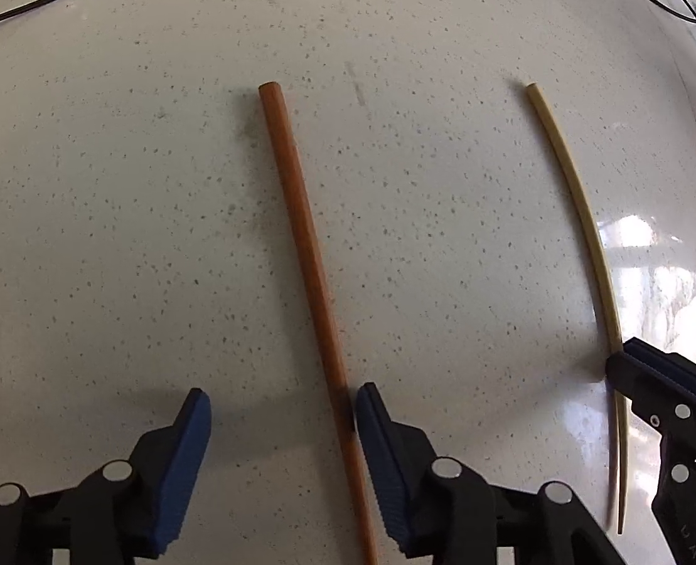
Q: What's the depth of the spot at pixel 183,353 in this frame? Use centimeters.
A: 11.9 cm
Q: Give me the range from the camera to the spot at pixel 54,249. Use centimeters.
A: 11.1 cm
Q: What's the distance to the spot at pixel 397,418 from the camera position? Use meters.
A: 0.132 m
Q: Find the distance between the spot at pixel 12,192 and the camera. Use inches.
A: 4.2 in
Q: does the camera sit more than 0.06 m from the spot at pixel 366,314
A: Yes
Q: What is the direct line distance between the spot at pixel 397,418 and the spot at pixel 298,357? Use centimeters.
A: 4.2 cm
